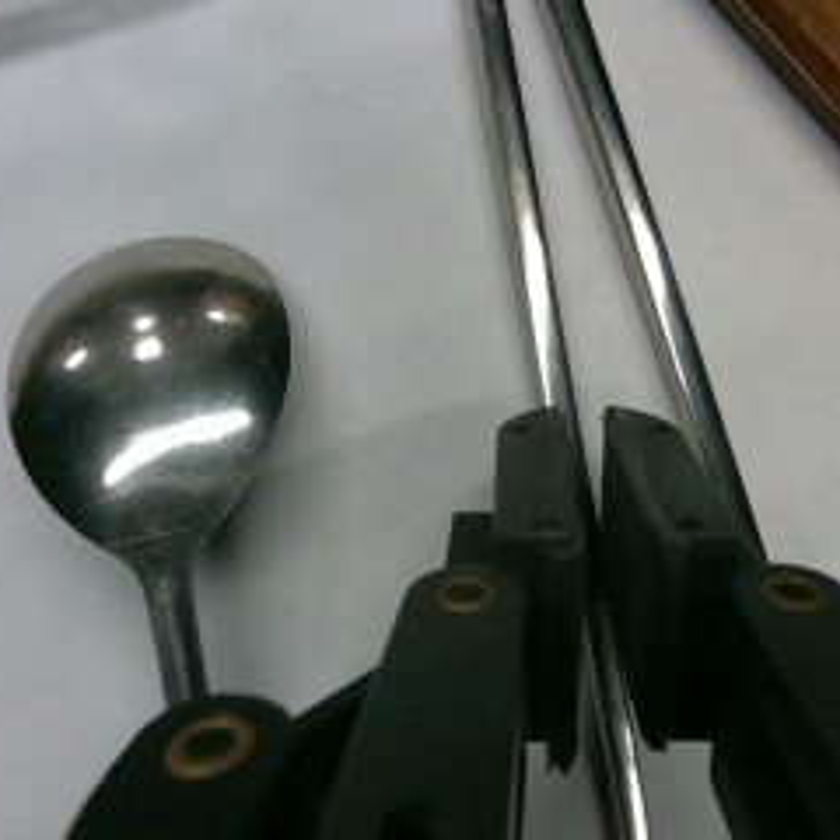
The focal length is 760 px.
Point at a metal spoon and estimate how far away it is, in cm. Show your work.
Position in the image: (148, 383)
Endpoints: (13, 427), (247, 487)
Size in pixels = √((247 − 13)² + (487 − 427)²) = 242 px
True size ≈ 3.1 cm
Depth = focal length × true size ÷ size in pixels = 760 × 3.1 ÷ 242 = 9.7 cm
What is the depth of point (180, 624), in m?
0.092
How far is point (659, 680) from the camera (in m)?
0.073
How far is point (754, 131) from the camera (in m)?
0.130
